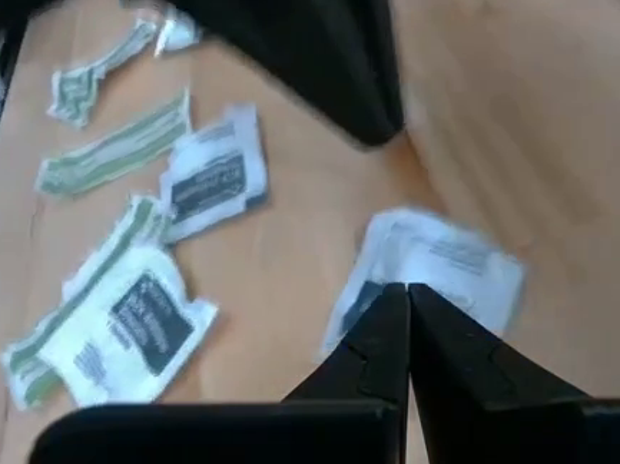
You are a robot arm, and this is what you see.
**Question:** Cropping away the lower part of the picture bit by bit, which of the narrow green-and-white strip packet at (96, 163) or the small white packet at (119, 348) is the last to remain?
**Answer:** The narrow green-and-white strip packet

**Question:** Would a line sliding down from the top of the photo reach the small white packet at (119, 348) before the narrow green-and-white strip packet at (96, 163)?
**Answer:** No

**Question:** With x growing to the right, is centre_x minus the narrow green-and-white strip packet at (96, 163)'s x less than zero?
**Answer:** No

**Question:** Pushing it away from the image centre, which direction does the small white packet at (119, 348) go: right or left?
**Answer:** Left

